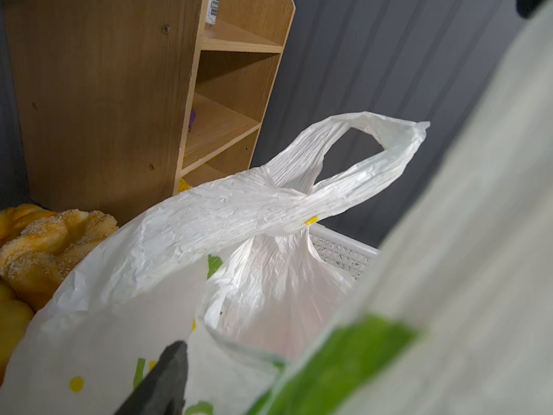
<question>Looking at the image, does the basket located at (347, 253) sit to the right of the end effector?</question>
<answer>Yes</answer>
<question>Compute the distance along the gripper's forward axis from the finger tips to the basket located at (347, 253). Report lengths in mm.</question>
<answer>319 millimeters</answer>
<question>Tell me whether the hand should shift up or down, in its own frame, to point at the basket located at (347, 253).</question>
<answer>Down</answer>
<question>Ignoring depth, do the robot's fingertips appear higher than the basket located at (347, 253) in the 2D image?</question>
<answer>No</answer>
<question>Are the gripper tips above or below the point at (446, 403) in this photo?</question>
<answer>Above</answer>
